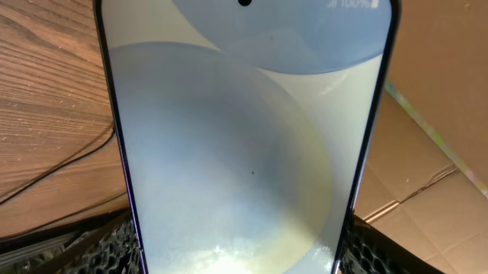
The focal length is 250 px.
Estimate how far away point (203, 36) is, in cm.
6.4
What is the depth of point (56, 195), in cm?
35.0
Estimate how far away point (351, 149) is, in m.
0.08
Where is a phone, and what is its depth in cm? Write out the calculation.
Pixel: (246, 77)
Opposite edges: (118, 137), (369, 137)
Size in pixels = 369 − 118 = 251 px
True size ≈ 7.5 cm
Depth = focal length × true size / size in pixels = 250 × 7.5 / 251 = 7.5 cm
